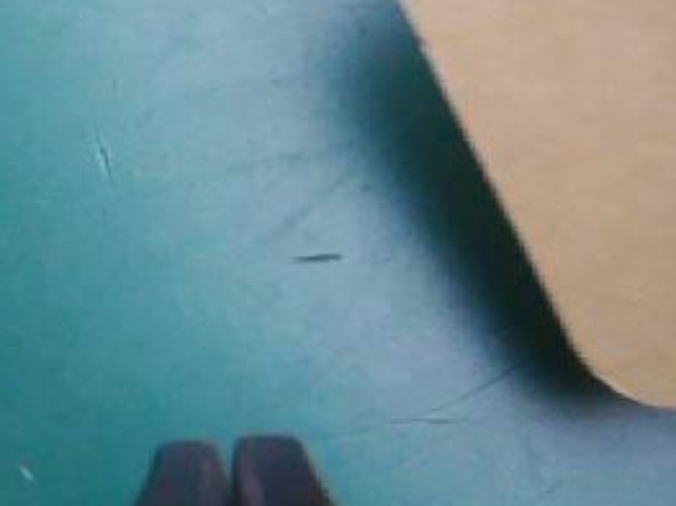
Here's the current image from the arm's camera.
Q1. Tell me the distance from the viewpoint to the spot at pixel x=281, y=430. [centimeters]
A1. 25.8

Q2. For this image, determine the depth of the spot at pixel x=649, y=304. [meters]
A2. 0.209

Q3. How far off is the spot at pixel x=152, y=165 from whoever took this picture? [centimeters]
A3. 26.6

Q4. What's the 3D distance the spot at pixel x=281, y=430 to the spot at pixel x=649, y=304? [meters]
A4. 0.083

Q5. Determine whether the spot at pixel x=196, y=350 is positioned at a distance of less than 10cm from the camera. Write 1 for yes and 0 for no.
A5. 0

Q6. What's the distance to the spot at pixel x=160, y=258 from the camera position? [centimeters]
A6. 26.3

